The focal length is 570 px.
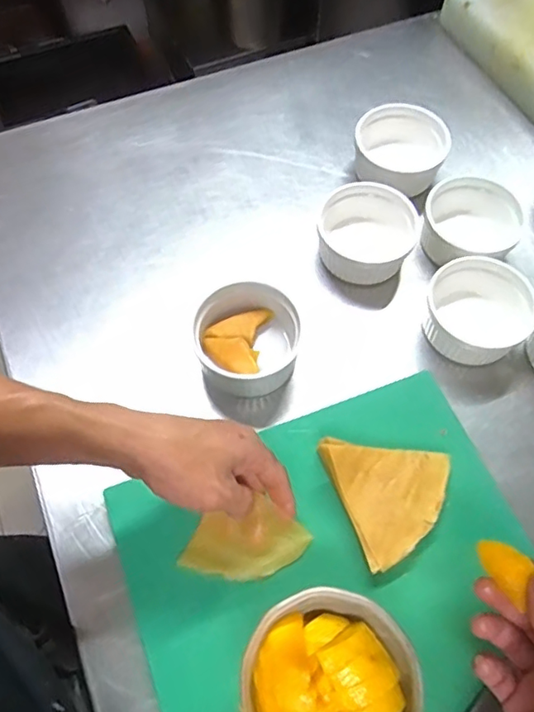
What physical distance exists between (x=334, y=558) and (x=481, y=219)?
383 millimetres

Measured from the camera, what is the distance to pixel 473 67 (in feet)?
2.480

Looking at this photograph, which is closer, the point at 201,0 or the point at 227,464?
the point at 227,464

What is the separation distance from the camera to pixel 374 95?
73.3 centimetres

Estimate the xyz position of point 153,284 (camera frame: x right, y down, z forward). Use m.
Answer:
(-0.118, -0.074, 0.593)

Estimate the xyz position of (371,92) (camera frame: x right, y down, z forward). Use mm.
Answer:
(135, -339, 735)

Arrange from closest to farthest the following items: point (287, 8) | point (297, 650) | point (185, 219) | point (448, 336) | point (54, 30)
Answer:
point (297, 650) < point (448, 336) < point (185, 219) < point (287, 8) < point (54, 30)

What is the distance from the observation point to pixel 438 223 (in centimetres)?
61.8

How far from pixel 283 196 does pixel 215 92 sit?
0.194m

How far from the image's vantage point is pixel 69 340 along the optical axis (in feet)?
1.863

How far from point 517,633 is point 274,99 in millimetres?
630

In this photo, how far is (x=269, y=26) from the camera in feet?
4.498

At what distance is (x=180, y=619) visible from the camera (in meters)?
0.426

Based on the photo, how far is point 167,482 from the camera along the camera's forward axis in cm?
36.5

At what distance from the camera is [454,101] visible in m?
0.731

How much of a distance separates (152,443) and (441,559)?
0.250 meters

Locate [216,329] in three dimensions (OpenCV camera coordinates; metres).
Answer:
(-0.048, -0.025, 0.546)

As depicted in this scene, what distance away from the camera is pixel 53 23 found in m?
1.490

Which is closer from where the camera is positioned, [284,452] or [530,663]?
[530,663]

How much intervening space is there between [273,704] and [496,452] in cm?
28.7

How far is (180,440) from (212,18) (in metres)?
1.507

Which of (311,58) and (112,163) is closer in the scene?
(112,163)

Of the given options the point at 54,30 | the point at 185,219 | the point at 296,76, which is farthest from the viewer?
the point at 54,30
